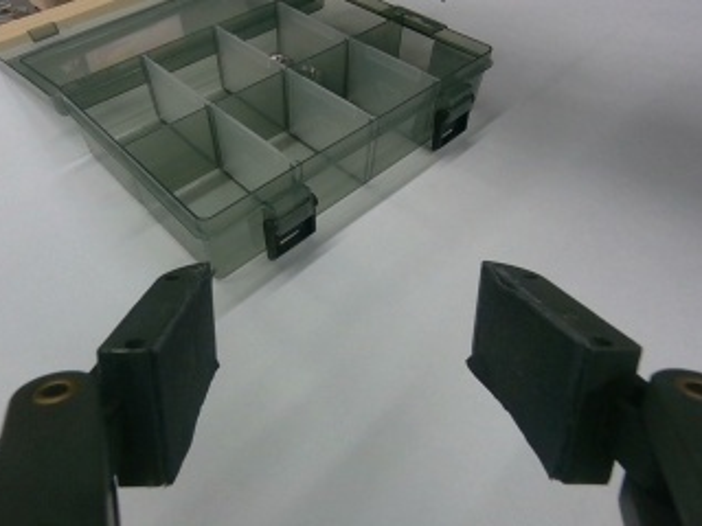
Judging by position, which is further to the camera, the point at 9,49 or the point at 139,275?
the point at 9,49

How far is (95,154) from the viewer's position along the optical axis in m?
0.25

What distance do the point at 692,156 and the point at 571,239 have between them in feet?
0.35

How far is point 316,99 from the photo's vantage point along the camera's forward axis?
24.0 cm

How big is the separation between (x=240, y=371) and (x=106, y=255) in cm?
9.1

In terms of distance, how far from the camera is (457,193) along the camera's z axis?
0.832 feet

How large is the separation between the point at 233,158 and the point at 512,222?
0.14 meters

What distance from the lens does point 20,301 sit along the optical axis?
196 mm

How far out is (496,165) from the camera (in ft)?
0.88

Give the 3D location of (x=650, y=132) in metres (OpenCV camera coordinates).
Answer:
(0.176, -0.077, 0.296)

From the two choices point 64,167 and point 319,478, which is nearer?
point 319,478

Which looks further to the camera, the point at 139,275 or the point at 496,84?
the point at 496,84

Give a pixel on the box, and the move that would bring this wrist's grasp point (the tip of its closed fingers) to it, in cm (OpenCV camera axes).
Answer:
[251, 220], offset (-4.1, -2.5, 7.9)

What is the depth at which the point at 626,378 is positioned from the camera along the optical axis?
0.239ft

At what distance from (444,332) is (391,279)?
33mm

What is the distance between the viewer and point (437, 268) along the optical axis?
0.22 metres

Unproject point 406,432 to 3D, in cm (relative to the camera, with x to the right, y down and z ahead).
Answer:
(2.0, 6.1, 17.4)

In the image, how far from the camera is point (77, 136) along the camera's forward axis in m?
0.27
